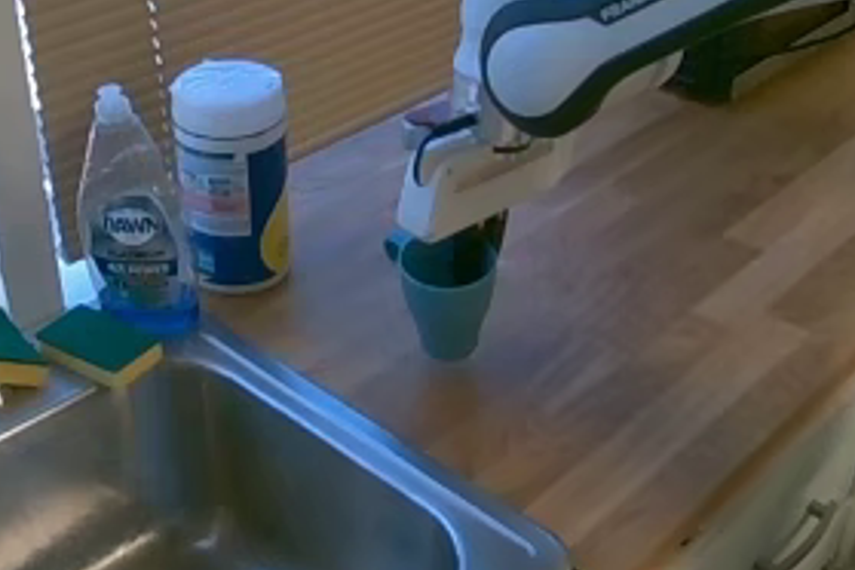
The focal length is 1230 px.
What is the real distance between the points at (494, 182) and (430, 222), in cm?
8.1
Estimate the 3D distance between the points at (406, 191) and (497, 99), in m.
0.149
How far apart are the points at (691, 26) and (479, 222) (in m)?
0.315
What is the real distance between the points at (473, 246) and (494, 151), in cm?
9.7
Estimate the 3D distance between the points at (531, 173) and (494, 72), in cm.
22.6
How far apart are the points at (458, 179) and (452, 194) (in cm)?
1.4
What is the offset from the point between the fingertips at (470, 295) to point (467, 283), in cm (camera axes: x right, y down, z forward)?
-0.5, -1.2, -1.7
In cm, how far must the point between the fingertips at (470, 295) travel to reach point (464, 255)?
4.9
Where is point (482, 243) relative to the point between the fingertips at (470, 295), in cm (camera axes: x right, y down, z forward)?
0.6, -4.8, -4.1
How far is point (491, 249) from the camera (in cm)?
108.2
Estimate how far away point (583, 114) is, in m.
0.844
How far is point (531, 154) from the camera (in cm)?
106.0
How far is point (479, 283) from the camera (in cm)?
108.9
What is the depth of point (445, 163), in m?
0.966
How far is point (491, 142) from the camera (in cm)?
100.2
